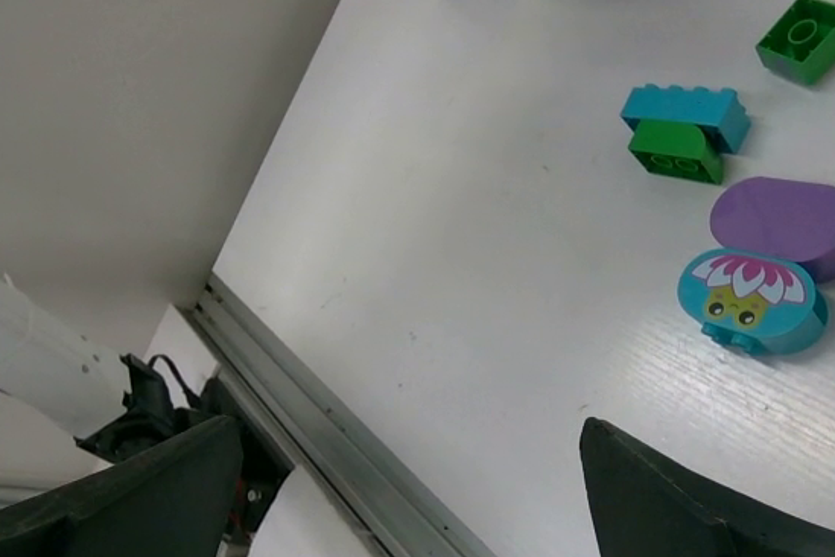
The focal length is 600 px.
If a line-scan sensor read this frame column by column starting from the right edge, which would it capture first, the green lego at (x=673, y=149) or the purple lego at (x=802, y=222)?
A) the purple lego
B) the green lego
A
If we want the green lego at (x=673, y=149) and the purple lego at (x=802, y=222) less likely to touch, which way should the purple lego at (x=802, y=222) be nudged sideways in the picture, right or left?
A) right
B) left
A
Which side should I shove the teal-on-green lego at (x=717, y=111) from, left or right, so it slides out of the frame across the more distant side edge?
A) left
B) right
B
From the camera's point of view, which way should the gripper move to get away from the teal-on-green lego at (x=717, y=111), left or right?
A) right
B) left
B
